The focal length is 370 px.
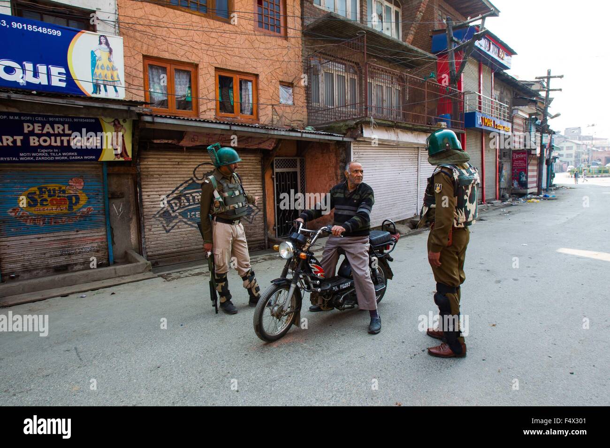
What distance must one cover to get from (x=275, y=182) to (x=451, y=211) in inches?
307

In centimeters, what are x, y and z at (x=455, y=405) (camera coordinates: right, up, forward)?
(113, -136, 274)

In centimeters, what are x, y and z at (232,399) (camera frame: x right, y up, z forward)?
(-58, -140, 291)

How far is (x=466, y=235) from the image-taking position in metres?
3.49

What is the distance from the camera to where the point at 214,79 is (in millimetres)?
8984

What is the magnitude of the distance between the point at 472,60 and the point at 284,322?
20.6 metres

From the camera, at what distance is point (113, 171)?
7441 mm

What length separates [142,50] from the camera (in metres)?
7.76

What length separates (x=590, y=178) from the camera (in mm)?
54781

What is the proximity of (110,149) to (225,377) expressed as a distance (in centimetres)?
557

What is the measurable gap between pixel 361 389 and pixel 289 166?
8.77 meters

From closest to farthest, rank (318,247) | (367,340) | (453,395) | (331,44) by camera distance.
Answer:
(453,395), (367,340), (318,247), (331,44)

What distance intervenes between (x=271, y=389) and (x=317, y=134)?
774 centimetres

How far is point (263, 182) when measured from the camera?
10000 millimetres

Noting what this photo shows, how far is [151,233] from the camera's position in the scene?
802cm

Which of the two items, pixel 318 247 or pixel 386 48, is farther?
pixel 386 48

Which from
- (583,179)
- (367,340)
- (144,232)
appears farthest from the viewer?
(583,179)

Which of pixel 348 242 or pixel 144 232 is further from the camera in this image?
pixel 144 232

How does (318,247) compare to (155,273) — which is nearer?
(155,273)

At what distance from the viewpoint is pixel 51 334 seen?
4.44m

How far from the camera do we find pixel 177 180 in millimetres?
8375

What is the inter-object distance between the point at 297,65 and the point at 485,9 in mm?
15279
